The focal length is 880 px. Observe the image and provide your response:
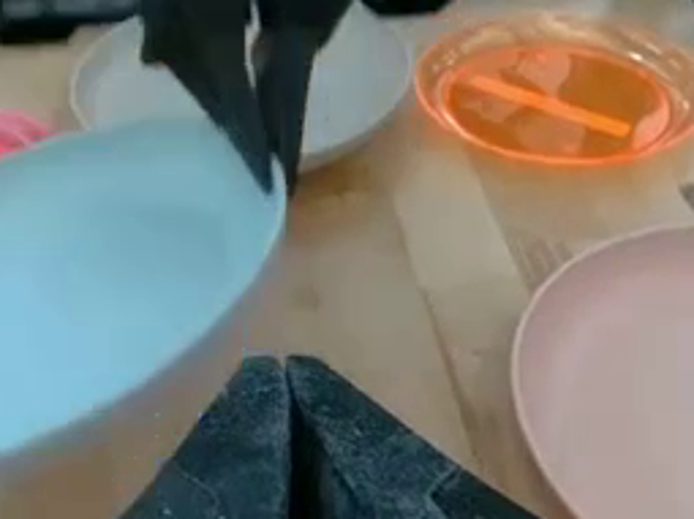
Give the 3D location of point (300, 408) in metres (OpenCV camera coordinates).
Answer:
(-0.005, 0.015, 0.091)

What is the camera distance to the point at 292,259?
16.82 inches

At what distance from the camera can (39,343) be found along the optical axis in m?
0.283

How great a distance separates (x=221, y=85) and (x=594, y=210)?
8.96 inches

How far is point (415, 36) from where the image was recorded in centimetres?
58.2

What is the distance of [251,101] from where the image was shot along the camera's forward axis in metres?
0.301

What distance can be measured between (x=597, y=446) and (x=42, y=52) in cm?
43.5

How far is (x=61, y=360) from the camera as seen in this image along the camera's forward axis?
0.896 ft

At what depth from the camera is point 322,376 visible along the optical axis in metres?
0.101

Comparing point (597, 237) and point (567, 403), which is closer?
point (567, 403)

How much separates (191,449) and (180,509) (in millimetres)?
12

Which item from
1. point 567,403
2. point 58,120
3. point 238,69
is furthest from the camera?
point 58,120

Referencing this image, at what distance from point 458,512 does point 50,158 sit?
0.301m

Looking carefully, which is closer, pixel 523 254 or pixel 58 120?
pixel 523 254

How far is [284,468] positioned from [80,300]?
235 millimetres

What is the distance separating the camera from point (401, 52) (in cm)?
51.1

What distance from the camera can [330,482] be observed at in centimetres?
7.9

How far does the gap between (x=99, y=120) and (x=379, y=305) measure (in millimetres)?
206

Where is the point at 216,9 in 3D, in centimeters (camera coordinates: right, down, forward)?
(-4.5, -8.4, 29.4)

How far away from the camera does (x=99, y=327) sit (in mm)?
283

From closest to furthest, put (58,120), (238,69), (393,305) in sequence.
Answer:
(238,69) → (393,305) → (58,120)

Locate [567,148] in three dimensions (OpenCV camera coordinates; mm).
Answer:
(114, -59, 490)

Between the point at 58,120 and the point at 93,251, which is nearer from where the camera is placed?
the point at 93,251
